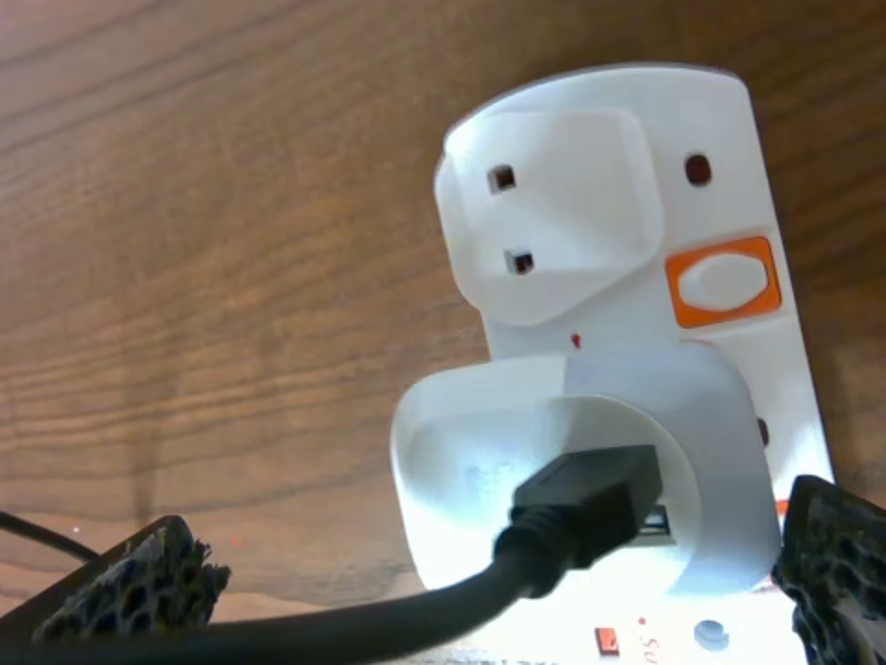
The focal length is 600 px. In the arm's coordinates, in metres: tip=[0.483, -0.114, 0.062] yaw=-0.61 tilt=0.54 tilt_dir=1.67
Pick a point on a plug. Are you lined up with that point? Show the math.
Plug: at (552, 213)
Spot straight below the gripper: (491, 525)
Gap right in the picture ≈ 0.004 m
Gap up in the picture ≈ 0.059 m
Picture right, in the arm's axes = (cos(yaw), sin(yaw)) = (cos(-0.61), sin(-0.61)) = (0.820, -0.573)
Picture up, in the arm's axes = (-sin(yaw), cos(yaw)) = (0.573, 0.820)
Move = gap right × picture right + gap up × picture up = 0.004 × (0.820, -0.573) + 0.059 × (0.573, 0.820) = (0.037, 0.046) m
New position = tip + move = (0.483, -0.114) + (0.037, 0.046) = (0.520, -0.068) m
Length of the move = √(0.037² + 0.046²) = 0.059 m
Lined up (within 0.02 m)? 0.059 ≥ 0.02, so no
